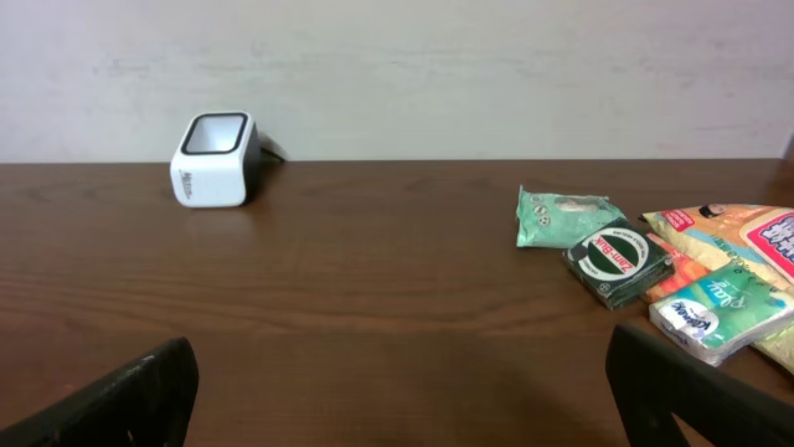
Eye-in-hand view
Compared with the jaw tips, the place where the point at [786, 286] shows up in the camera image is higher.
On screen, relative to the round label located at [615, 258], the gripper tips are lower.
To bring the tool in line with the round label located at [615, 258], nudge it right.
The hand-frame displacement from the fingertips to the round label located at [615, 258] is 19.3 cm to the right, 10.3 cm down and 23.4 cm forward.
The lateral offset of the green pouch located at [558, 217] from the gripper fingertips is 16.7 cm to the right.
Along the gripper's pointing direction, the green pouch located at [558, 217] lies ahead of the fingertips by 30.4 cm.
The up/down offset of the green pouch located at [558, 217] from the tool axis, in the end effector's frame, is 9.6 cm down.
